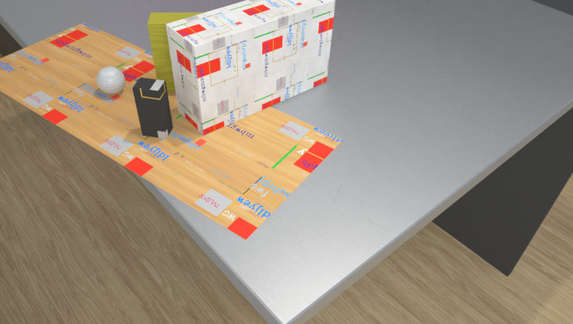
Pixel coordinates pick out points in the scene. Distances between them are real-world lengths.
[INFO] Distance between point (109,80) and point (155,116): 13.2 cm
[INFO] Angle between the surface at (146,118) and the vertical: 0 degrees
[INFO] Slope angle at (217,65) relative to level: 90 degrees
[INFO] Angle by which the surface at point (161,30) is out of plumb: 0 degrees
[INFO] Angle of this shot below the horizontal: 43 degrees
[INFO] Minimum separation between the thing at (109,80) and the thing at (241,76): 10.0 cm
